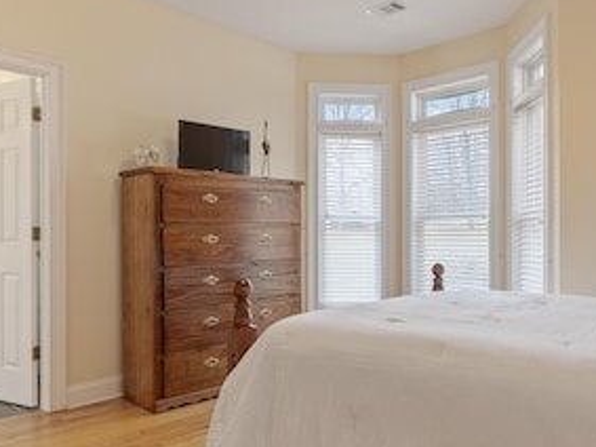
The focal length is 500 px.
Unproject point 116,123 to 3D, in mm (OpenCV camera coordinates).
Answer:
(-1152, -671, 3670)

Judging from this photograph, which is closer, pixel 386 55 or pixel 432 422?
pixel 432 422

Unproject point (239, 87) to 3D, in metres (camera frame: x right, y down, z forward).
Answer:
(-0.42, -1.11, 4.28)

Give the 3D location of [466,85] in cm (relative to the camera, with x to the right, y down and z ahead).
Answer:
(147, -118, 410)

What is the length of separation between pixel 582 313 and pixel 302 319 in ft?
3.74

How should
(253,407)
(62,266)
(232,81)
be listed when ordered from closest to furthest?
(253,407)
(62,266)
(232,81)

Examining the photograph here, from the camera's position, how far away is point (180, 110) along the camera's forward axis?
3959 mm

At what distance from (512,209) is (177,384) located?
8.75 ft

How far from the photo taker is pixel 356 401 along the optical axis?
1.59 m

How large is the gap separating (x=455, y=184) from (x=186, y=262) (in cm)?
225

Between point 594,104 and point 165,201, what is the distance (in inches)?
104

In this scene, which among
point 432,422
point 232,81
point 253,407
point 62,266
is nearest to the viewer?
point 432,422

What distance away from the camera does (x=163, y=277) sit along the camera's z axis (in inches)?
131

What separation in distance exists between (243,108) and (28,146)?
1.53 metres

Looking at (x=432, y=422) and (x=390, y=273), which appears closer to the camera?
(x=432, y=422)

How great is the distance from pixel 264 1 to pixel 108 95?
1237mm

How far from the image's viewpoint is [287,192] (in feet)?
12.6

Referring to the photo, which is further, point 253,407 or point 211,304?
point 211,304

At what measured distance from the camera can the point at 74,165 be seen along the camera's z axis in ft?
11.5

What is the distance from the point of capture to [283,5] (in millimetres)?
3697

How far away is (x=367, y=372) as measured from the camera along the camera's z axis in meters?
1.56

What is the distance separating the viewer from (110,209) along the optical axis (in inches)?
143

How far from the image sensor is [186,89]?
3988 mm
